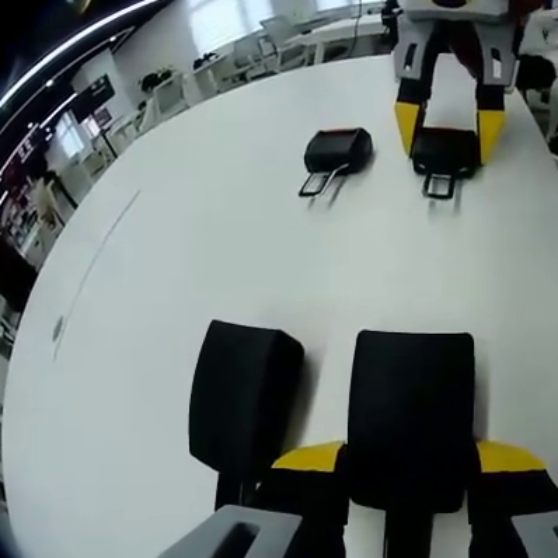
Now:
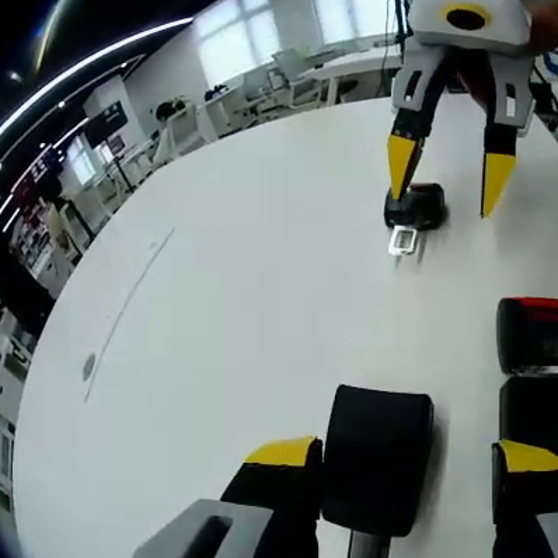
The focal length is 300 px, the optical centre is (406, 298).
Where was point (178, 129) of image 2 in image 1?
[164, 98]
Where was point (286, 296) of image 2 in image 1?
[207, 241]
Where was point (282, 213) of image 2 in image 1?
[223, 167]
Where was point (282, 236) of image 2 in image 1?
[217, 187]
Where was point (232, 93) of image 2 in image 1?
[221, 60]
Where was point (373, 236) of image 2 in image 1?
[294, 180]
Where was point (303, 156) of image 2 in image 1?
[257, 114]
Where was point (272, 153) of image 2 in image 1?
[232, 113]
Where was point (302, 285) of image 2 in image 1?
[222, 230]
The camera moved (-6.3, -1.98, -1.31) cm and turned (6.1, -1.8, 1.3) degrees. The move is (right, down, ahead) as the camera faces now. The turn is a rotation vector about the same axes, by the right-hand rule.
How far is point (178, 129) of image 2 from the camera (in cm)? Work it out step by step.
In image 1: (164, 98)
Lens distortion: too large to triangulate
Estimated depth: about 180.0 cm
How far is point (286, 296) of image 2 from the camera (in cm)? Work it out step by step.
In image 1: (207, 241)
Lens distortion: too large to triangulate
Estimated depth: about 22.8 cm
